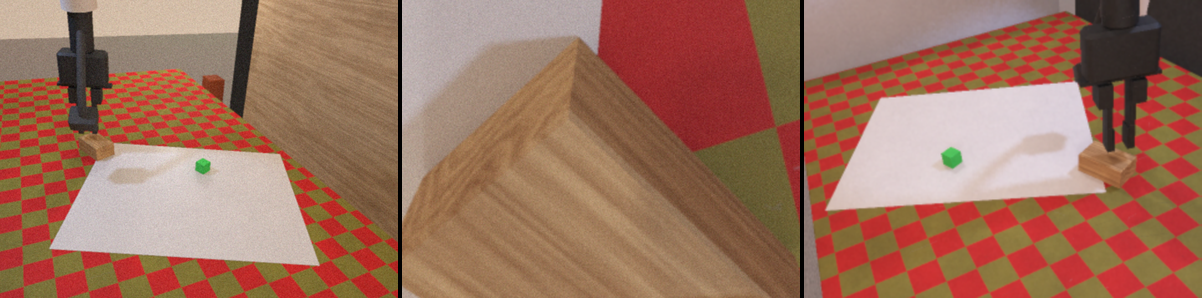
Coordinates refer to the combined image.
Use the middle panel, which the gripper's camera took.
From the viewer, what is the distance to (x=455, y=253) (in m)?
0.094

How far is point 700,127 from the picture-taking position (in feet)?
0.377

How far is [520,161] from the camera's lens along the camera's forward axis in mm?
86

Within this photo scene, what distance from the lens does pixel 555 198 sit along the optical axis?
8.9 centimetres

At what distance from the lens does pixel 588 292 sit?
98 millimetres

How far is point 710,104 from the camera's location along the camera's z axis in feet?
0.370

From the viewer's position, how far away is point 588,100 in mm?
90

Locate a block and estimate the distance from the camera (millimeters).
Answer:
(605, 251), 94 millimeters

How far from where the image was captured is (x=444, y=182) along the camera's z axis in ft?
0.346
